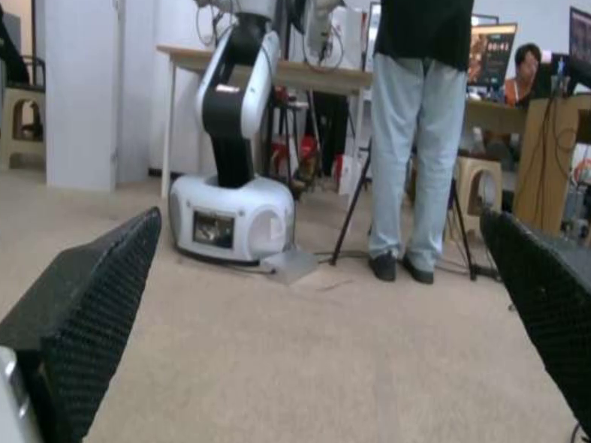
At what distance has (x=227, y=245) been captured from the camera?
125.1 cm

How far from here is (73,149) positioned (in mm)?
1741

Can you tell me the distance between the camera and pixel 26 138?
6.514 feet

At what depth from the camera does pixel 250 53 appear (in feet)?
4.411

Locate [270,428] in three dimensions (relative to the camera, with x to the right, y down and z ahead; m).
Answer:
(-0.042, 0.263, 0.628)

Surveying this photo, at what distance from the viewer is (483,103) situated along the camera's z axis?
5.939 feet

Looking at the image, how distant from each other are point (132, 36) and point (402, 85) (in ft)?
4.632

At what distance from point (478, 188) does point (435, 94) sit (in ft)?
2.394

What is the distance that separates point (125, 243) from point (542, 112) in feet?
5.740

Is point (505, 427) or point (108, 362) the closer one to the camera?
point (108, 362)

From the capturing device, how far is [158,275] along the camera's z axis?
3.467 ft

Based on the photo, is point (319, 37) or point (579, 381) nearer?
point (579, 381)

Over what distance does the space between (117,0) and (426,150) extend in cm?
143.4

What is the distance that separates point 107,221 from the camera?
1466 millimetres

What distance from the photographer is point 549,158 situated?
1447 mm

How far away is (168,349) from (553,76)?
1.577 m

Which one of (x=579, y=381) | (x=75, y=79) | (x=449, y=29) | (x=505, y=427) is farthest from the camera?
(x=75, y=79)

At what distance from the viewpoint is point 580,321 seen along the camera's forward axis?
82 mm

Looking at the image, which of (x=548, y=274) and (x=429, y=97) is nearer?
(x=548, y=274)

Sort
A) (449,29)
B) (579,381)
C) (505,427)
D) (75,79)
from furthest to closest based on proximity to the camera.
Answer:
(75,79) > (449,29) > (505,427) > (579,381)

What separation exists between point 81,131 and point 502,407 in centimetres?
184.1

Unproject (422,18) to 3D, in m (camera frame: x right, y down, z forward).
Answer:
(0.388, -0.466, 1.114)

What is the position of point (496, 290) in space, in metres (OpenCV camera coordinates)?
(0.745, 0.193, 1.375)
